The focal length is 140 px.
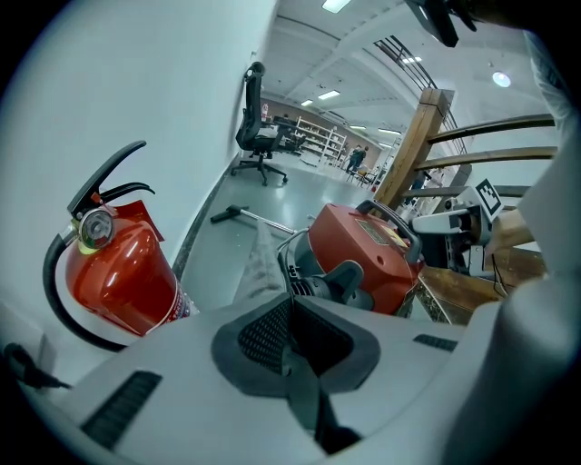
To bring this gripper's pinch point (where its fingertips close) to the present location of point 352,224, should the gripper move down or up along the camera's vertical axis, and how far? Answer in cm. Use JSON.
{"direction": "up", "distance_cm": 6.1}

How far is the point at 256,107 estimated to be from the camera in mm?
933

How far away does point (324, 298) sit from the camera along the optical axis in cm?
13.3

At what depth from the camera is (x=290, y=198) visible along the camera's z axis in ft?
4.259

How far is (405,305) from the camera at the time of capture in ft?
0.465

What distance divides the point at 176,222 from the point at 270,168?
1.337m

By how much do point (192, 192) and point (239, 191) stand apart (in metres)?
0.611

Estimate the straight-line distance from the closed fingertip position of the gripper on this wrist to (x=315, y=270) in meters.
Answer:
0.094

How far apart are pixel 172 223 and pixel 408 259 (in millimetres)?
617

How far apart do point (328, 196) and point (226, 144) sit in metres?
1.304

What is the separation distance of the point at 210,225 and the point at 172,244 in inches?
12.09

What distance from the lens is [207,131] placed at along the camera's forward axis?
52.6 cm

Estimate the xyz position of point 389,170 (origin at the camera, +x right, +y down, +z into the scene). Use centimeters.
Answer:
(73.1, -43.7, 82.5)

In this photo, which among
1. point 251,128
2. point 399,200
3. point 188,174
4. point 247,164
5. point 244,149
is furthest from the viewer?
point 247,164

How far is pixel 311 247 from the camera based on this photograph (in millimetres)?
216

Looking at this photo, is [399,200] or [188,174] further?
[399,200]

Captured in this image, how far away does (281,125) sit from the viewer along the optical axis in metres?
1.058

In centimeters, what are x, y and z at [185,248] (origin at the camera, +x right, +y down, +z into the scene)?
(-42.0, 7.5, 47.3)

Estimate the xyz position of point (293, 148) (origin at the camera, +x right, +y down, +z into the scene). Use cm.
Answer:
(4.0, -84.5, 129.6)

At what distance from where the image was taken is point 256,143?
1.140m

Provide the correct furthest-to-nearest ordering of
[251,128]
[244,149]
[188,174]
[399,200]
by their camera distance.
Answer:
[244,149] > [251,128] > [399,200] > [188,174]

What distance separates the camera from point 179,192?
401mm

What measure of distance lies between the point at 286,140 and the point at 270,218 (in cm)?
88.6

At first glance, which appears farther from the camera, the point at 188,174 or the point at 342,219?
the point at 188,174

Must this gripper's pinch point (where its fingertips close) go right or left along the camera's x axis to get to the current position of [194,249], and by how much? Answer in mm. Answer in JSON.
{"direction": "left", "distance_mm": 438}

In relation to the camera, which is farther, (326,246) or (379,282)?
(326,246)

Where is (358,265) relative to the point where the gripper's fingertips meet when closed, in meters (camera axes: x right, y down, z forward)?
(0.055, -0.020, 0.008)
